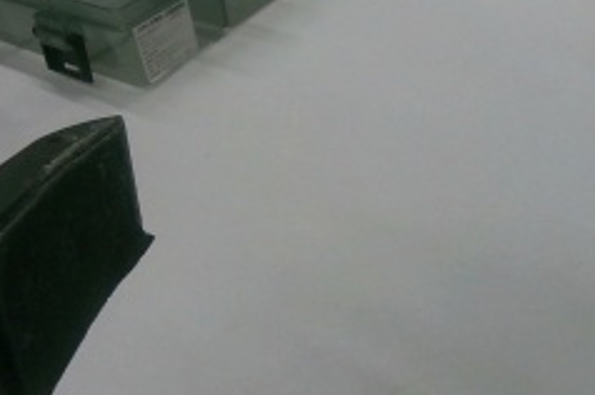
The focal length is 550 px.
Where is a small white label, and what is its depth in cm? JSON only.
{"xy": [163, 36], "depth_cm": 25.2}
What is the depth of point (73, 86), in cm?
26.3
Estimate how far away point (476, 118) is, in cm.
23.3
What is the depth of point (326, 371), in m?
0.150
